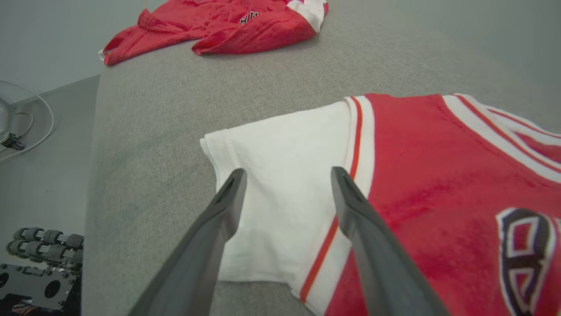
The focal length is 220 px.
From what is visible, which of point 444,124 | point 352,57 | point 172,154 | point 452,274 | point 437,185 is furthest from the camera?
point 352,57

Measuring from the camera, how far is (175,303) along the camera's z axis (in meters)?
0.051

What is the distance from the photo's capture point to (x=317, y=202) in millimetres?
133

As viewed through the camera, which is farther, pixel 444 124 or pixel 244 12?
pixel 244 12

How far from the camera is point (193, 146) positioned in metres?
0.187

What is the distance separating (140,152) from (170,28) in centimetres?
22.7

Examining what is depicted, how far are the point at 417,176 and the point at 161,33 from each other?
0.375m

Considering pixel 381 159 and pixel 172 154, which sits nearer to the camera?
pixel 381 159

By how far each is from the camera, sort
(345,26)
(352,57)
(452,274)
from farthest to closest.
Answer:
(345,26) → (352,57) → (452,274)

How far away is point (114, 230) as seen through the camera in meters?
0.157

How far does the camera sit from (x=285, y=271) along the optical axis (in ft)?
0.388

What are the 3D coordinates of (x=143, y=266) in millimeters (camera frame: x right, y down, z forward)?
(-88, 71, 137)

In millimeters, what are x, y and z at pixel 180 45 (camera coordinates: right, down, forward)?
(-144, -159, 305)

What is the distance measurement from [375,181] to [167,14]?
15.89 inches

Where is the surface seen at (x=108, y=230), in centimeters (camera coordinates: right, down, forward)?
(-12.9, 5.5, 15.8)

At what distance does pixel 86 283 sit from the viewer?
5.46 inches

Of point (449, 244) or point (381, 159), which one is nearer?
point (449, 244)

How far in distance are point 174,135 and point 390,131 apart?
18.3 cm

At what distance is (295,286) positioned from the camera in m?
0.114

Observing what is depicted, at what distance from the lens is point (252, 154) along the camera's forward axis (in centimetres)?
15.7

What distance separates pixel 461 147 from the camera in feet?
0.484

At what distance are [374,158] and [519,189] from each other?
9.0cm
